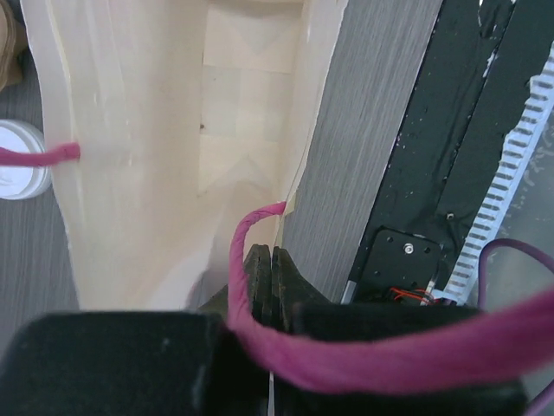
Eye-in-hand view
Q1. Say how far the spot at pixel (493, 97) is from the spot at pixel (117, 356).
(a) 0.381 m (b) 0.235 m
A1. (a)

Q2. Distance of the spot at pixel (496, 217) from camera < 0.2 m?
(a) Yes (b) No
A2. (b)

Q3. Please report the distance between the lens and the spot at pixel (407, 127).
(a) 0.336 m (b) 0.471 m
A3. (a)

Q4. Distance of the spot at pixel (493, 97) from the lens?
(a) 0.503 m (b) 0.319 m
A4. (b)

Q5. Can you tell me whether the spot at pixel (8, 102) or the spot at pixel (117, 356) is closer to the camera?
(a) the spot at pixel (117, 356) (b) the spot at pixel (8, 102)
A5. (a)

Q6. Along the viewing direction, how far away is the spot at pixel (357, 119)?
(a) 0.155 m (b) 0.340 m (c) 0.071 m (d) 0.744 m
A6. (b)

Q7. Quick one: depth of the spot at pixel (537, 100)?
(a) 0.127 m (b) 0.200 m (c) 0.498 m (d) 0.316 m
A7. (d)

